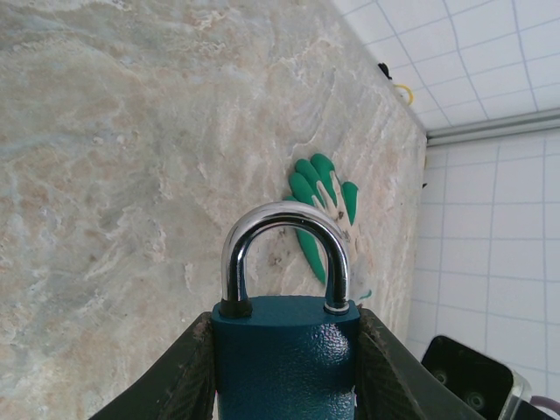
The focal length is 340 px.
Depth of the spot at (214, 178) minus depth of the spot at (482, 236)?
-35.5 cm

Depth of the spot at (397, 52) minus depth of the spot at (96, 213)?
33.8 cm

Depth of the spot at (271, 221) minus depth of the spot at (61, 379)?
-14.0 cm

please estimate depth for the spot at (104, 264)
24.4 cm

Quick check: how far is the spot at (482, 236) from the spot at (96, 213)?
68.5 cm

